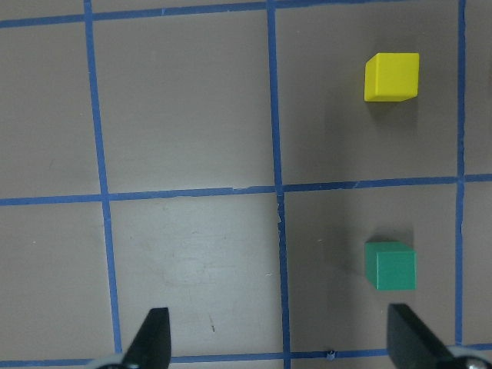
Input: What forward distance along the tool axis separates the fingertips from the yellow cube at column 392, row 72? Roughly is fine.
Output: About 28 cm, forward only.
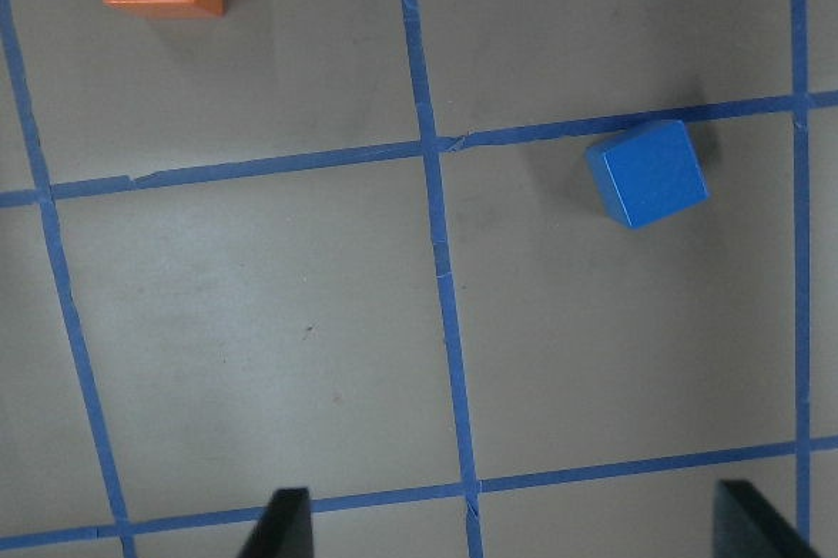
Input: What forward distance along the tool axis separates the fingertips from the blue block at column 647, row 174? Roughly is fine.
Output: About 23 cm, forward only.
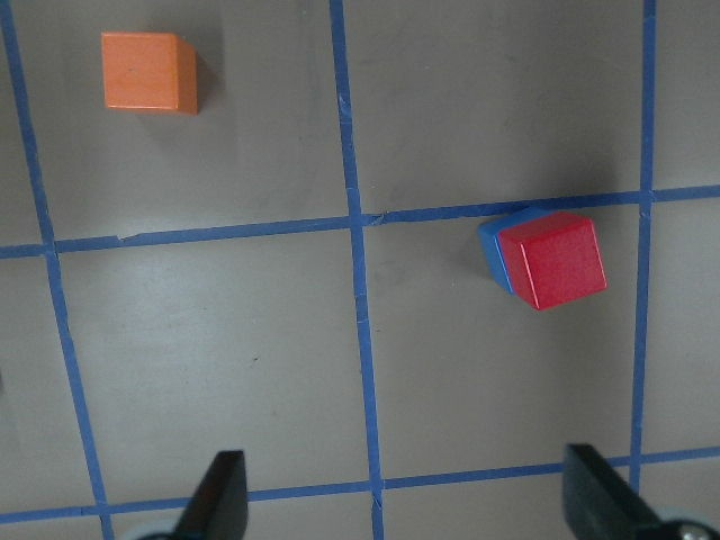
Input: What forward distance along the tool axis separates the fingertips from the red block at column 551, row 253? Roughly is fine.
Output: About 18 cm, forward only.
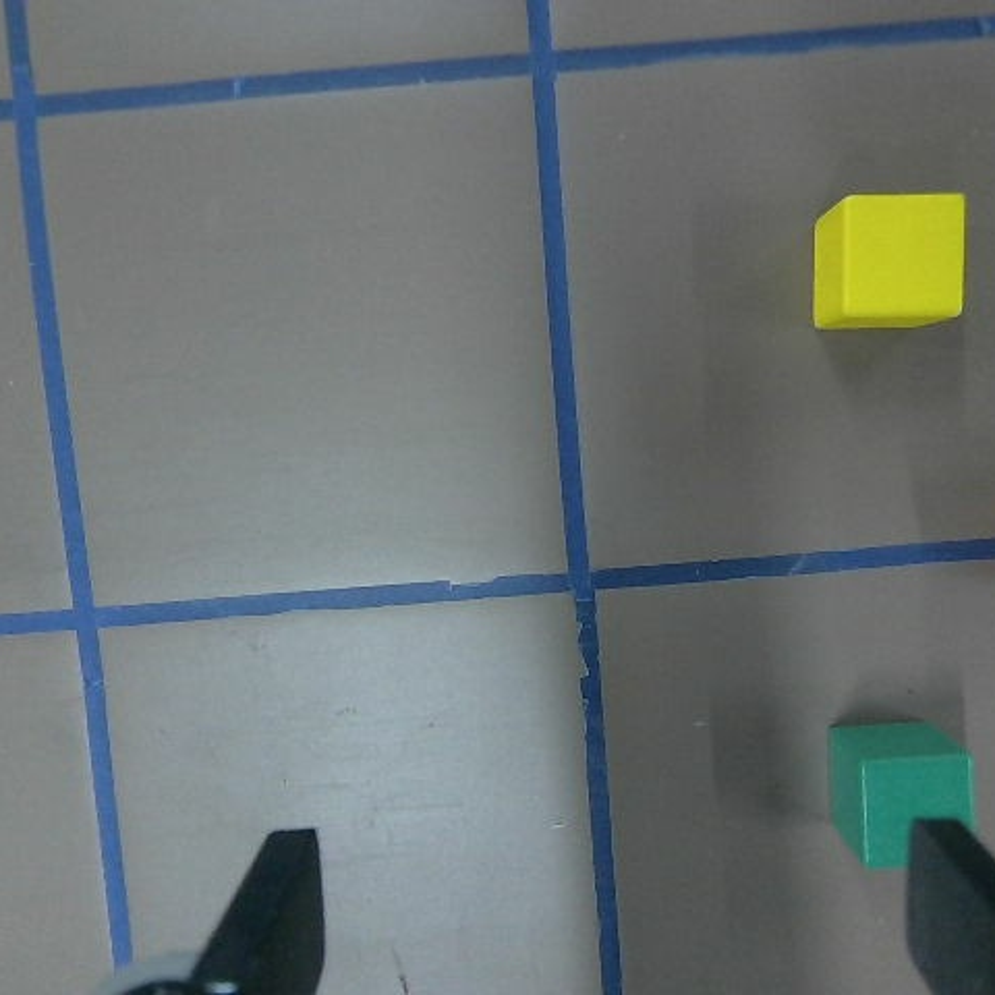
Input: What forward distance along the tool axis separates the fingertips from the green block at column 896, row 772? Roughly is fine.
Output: About 25 cm, forward only.
